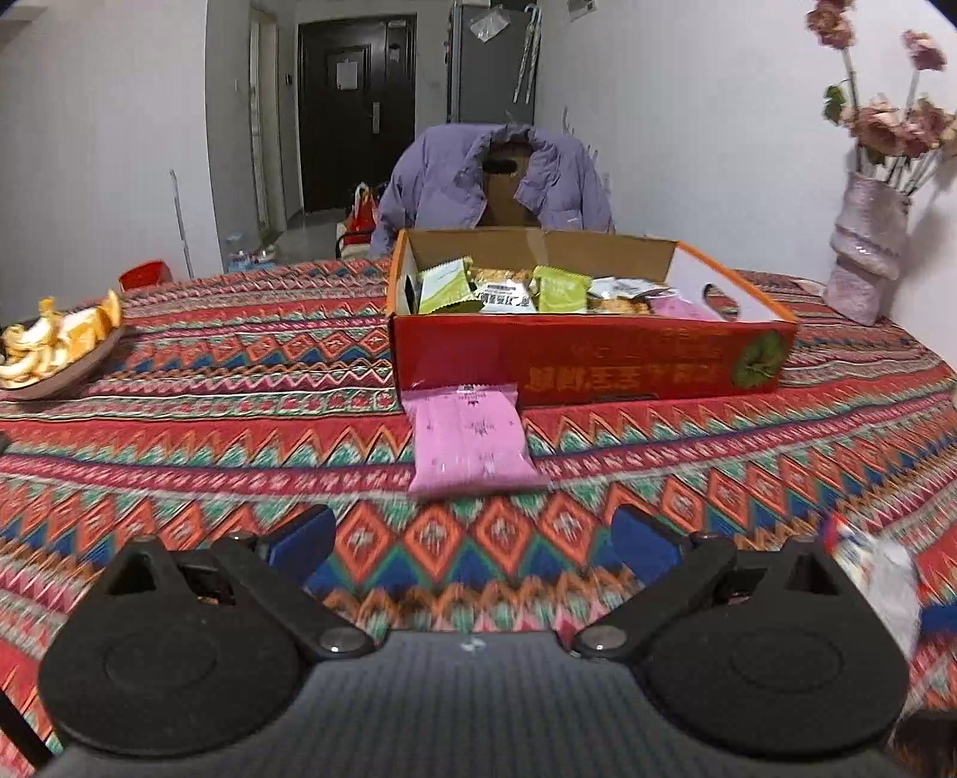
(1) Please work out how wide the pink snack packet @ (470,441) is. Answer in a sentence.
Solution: For the pink snack packet @ (470,441), the width is 6.3 centimetres.
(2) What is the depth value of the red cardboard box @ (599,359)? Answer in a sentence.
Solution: The red cardboard box @ (599,359) lies at roughly 29.1 centimetres from the camera.
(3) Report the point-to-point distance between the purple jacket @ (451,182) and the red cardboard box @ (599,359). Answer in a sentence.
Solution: In the real scene, the purple jacket @ (451,182) and the red cardboard box @ (599,359) are separated by 93.4 centimetres, point to point.
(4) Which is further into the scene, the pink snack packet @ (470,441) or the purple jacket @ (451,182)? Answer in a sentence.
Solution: From the camera's viewpoint, the farther of the pink snack packet @ (470,441) and the purple jacket @ (451,182) is the purple jacket.
